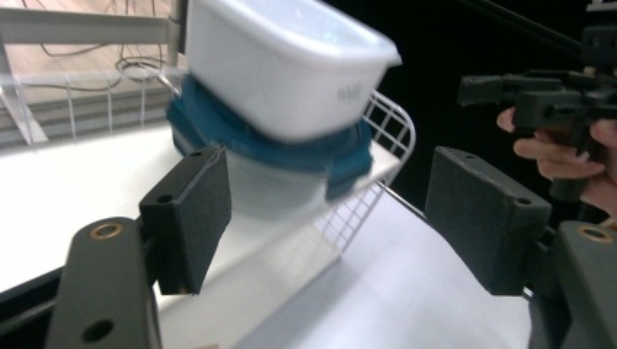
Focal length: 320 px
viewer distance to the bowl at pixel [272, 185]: 22.2 cm.
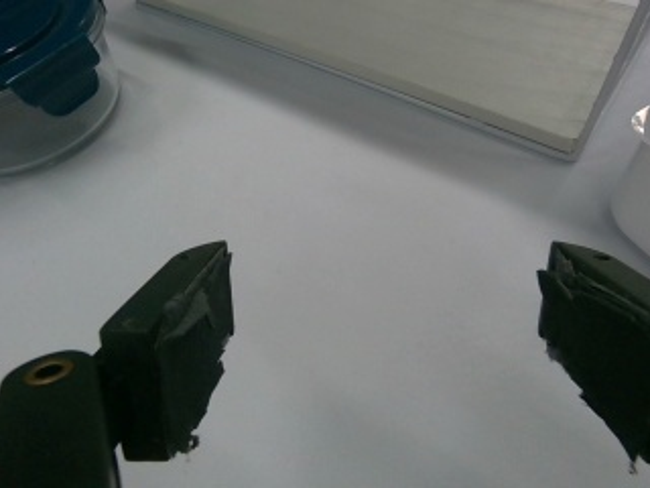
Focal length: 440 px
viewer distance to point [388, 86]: 28.0 cm.
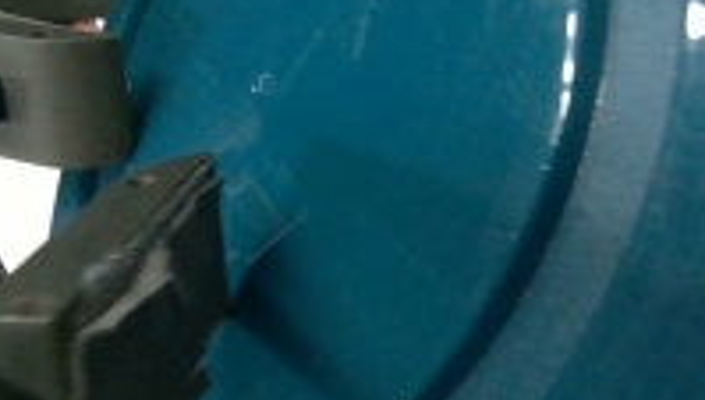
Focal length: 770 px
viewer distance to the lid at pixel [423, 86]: 8.0 cm.
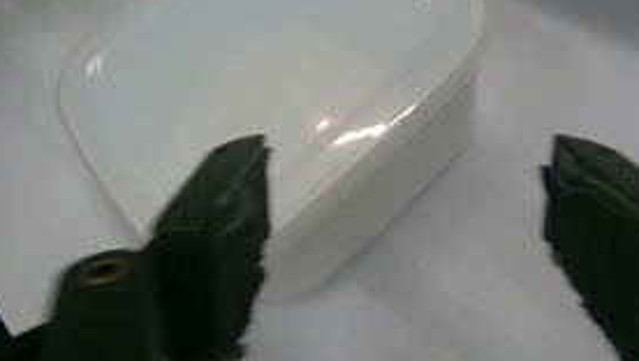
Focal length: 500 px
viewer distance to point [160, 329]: 6.6 cm.
